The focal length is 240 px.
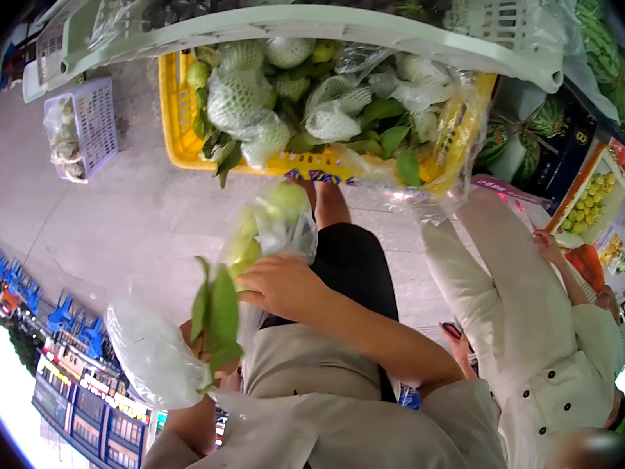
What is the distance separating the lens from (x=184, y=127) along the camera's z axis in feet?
1.430

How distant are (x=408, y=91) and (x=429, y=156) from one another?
6.94 inches

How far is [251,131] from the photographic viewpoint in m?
0.378

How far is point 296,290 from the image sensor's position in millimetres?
344

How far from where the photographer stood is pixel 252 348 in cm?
44.5

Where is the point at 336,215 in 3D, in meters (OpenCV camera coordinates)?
(0.078, -0.063, 0.782)

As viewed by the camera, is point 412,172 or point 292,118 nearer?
point 412,172

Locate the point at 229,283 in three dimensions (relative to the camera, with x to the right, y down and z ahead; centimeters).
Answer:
(-6.9, 4.1, 18.9)

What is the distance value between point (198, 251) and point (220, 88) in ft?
4.353

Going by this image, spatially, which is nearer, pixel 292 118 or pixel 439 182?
pixel 439 182

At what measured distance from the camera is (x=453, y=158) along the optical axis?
405 mm

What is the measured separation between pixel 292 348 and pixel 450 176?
45.7cm

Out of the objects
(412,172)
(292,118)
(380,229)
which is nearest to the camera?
(412,172)

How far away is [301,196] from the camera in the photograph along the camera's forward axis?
1.415ft

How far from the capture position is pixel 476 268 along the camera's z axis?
2.012ft

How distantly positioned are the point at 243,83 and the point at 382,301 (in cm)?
52.9

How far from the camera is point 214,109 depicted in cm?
33.4

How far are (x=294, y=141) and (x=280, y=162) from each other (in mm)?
50

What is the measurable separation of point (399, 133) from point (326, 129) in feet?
0.528

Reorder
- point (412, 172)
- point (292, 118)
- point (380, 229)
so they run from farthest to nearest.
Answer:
1. point (380, 229)
2. point (292, 118)
3. point (412, 172)

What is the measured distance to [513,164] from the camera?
0.491 m

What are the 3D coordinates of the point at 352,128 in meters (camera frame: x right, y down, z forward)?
(0.075, -0.203, 0.427)
